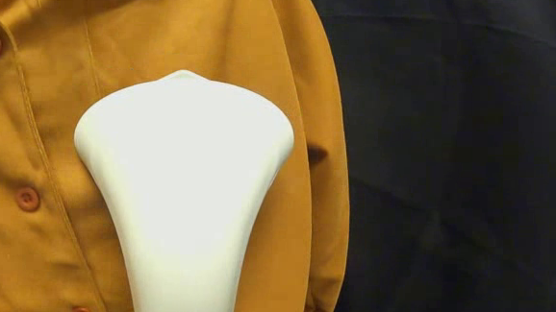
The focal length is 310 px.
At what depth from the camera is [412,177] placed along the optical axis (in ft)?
1.976

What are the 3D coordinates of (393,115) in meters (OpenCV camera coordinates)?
(0.242, -0.099, 0.617)

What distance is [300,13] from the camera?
0.229m

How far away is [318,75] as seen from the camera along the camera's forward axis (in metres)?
0.245

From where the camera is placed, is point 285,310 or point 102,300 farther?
point 285,310

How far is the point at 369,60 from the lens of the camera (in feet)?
2.079

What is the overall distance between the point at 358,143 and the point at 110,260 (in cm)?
60.3

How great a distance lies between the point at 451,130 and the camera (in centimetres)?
53.1

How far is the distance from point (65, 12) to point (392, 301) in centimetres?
79.7

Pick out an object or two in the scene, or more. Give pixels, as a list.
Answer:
- garment steamer (185, 224)

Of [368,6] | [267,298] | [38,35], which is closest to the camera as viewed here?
[38,35]

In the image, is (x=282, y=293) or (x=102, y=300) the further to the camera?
(x=282, y=293)

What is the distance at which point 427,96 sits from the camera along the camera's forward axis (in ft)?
1.830

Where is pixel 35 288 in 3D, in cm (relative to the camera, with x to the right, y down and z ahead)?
(-15.1, 9.6, 13.9)

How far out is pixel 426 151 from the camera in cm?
57.6

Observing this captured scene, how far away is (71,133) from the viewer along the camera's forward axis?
0.142m

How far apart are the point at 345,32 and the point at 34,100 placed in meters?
0.669

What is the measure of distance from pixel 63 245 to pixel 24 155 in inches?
2.56
